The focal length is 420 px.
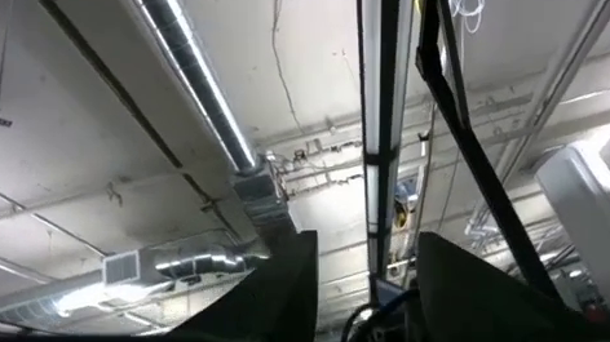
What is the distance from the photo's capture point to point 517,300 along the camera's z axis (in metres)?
0.066

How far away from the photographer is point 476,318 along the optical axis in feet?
0.229

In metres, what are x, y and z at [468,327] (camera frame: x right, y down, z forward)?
(0.029, 0.028, 0.073)

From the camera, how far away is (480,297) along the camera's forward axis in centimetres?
6.9

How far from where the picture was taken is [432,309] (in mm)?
89

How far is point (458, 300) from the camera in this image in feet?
0.252

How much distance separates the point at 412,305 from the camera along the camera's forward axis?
338 mm

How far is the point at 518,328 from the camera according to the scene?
5.8 cm

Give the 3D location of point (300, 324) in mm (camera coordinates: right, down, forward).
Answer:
(-1, 28, 75)

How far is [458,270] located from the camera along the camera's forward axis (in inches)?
3.13

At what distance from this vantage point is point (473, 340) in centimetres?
7.2
